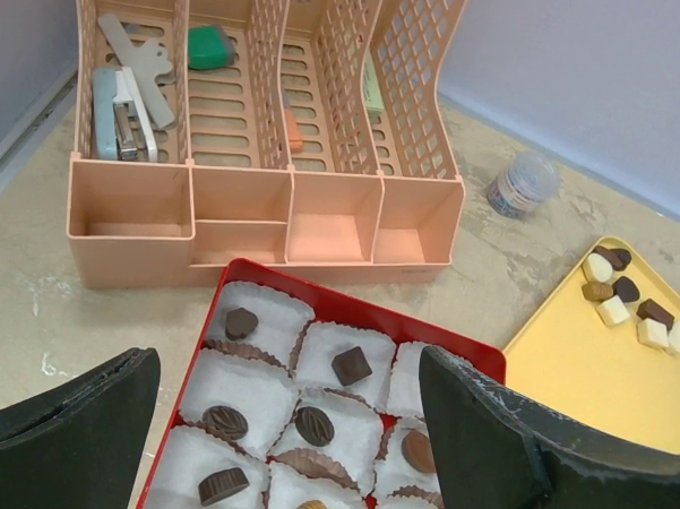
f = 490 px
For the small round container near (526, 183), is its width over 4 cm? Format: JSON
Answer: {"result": true}
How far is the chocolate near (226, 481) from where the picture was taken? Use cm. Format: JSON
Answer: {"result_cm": 34.7}
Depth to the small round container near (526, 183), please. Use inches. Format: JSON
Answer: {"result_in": 21.0}
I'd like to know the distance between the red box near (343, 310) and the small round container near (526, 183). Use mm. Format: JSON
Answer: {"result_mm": 276}
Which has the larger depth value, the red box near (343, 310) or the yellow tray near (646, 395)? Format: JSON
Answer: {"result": "yellow tray"}
